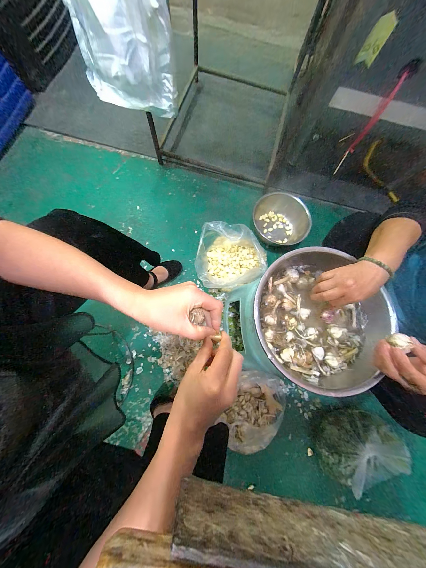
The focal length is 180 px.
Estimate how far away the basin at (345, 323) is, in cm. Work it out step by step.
Edge pixels: (325, 248), (325, 396)
Real size ≈ 32.9 cm
Apparent size = 396 - 248 = 148 px
Distance = focal length · real size / apparent size = 180 · 32.9 / 148 = 40.0 cm
